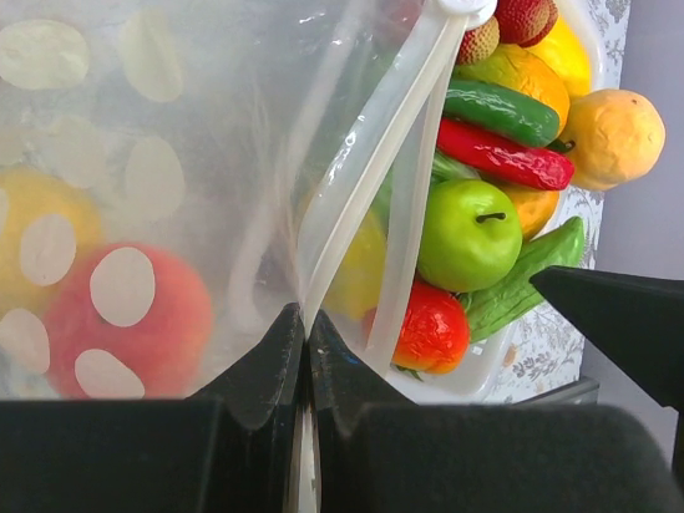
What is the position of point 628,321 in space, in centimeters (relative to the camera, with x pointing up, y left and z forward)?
(-2.3, -10.3, 18.1)

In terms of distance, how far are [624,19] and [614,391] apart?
0.522 metres

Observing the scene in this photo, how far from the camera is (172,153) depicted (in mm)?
299

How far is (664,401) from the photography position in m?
0.194

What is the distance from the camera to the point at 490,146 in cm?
33.9

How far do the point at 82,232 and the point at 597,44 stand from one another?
433mm

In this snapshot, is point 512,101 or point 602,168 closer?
point 512,101

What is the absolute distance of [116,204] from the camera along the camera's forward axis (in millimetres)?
272

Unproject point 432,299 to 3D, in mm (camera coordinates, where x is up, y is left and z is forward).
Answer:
(-30, -63, 347)

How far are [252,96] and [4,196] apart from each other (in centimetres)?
14.9

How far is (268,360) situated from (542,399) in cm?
66.9

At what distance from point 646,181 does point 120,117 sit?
690 millimetres

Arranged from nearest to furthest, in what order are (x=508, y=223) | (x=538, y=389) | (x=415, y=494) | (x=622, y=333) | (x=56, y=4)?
(x=415, y=494)
(x=622, y=333)
(x=56, y=4)
(x=508, y=223)
(x=538, y=389)

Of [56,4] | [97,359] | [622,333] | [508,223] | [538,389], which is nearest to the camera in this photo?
[622,333]

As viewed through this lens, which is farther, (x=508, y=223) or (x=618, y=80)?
(x=618, y=80)

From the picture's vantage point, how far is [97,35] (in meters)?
0.285

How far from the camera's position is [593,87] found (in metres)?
0.429

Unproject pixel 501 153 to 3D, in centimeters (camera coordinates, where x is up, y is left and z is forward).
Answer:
(7.1, -10.9, 34.4)

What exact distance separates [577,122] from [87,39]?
0.343m

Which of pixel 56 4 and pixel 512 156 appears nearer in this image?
pixel 56 4

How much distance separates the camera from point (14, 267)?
0.765 feet

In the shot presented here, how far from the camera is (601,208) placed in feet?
2.343

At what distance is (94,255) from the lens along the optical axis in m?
0.237
